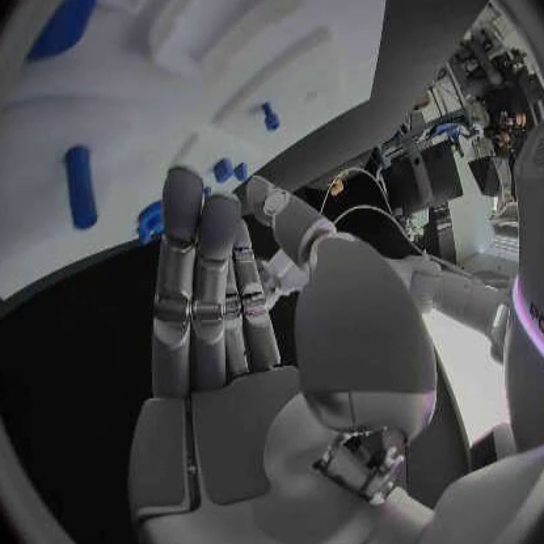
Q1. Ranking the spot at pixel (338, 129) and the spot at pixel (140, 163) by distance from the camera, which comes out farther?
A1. The spot at pixel (338, 129).

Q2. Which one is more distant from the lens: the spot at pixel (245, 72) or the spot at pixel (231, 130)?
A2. The spot at pixel (231, 130).

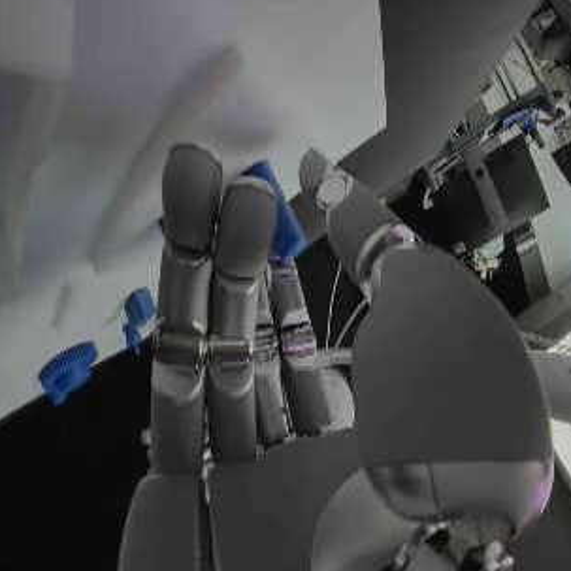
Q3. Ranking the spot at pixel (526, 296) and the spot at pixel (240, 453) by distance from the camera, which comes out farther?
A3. The spot at pixel (526, 296).

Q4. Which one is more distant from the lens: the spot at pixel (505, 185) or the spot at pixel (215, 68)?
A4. The spot at pixel (505, 185).

